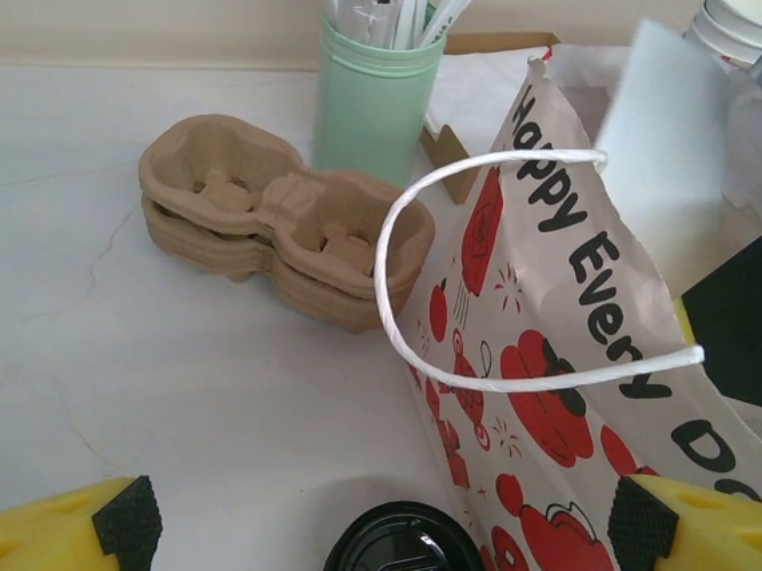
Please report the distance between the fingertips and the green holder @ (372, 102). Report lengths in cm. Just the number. 39.4
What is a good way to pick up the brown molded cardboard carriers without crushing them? Grip the rim gently.
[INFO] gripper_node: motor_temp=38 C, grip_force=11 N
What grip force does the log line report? The log line reports a grip force of 11 N.
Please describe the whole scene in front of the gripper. A pale tabletop holds a stack of brown molded cup carriers, a light green container with white items sticking out, and a black round lid near the bottom. On the right is a paper bag with red drawings, black lettering and a white handle. Two yellow gripper fingers with dark pads show at the lower corners.
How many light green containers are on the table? Just one.
